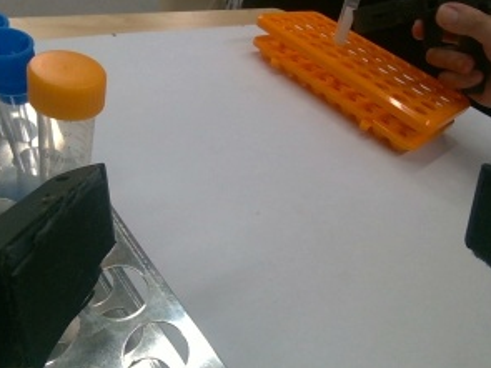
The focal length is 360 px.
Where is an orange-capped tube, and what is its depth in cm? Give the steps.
Location: (65, 75)
Endpoints: (39, 116), (100, 110)
Size in pixels = sqrt((100 - 39)**2 + (116 - 110)**2) = 61 px
True size ~ 1.7 cm
Depth = focal length * true size / size in pixels = 360 * 1.7 / 61 = 10.0 cm
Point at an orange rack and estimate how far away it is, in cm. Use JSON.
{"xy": [401, 107], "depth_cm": 34.8}
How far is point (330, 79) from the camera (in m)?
0.410
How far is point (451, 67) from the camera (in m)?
0.369
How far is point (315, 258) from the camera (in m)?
0.243
